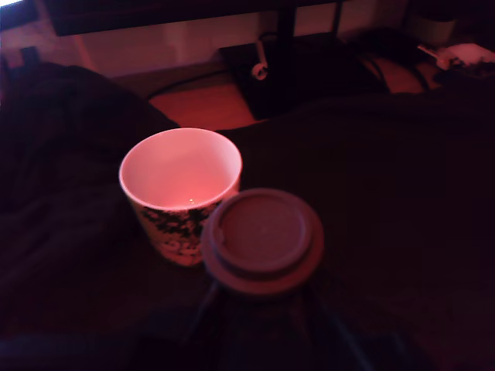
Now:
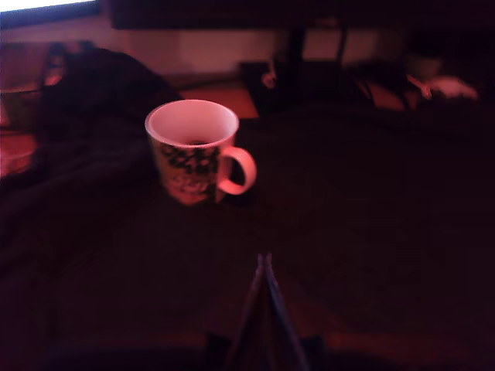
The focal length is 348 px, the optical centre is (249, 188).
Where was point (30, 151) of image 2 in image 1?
out of view
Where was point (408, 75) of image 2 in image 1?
[419, 45]
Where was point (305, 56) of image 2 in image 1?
[296, 32]
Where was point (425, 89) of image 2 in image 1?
[441, 59]
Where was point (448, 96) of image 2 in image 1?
[468, 63]
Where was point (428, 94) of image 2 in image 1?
[445, 65]
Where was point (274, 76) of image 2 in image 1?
[265, 65]
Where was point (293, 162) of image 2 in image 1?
[308, 182]
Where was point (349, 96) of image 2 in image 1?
[356, 79]
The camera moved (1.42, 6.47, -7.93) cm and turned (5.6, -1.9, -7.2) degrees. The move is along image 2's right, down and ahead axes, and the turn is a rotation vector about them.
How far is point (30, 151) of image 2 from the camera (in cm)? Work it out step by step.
In image 1: out of view, so can't triangulate
Estimated depth ≈ 40.2 cm
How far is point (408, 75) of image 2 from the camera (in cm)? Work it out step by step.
In image 1: (419, 45)
Lens distortion: small
Without the rotation = (419, 45) rotated by (-5.6, 1.9, 7.2) degrees = (442, 104)
Parallax in x = 442 - 408 = 34 px
Pixels from centre = 442 - 249 = 193 px
Depth = (focal length * move right - pixels from centre * move ahead) / parallax = (348 * 1.42 - 193 * (-7.93)) / 34 = (494.16 - (-1530.49)) / 34 = 2024.65 / 34 = 59.5 cm
